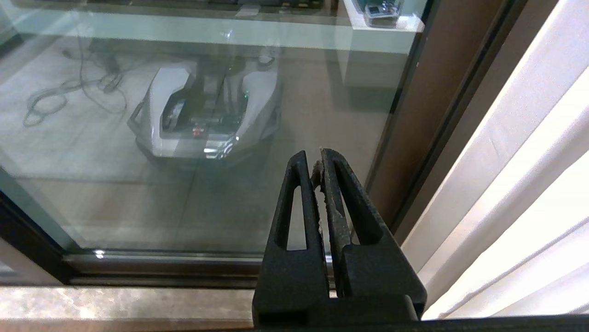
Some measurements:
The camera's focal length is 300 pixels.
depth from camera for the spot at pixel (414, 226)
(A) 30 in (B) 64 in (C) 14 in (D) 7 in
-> (A) 30 in
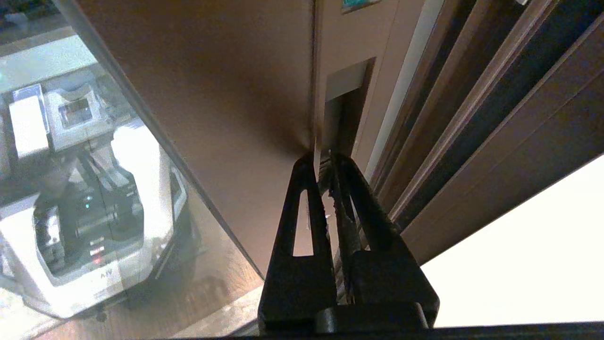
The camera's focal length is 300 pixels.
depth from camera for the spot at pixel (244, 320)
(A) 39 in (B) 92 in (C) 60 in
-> (A) 39 in
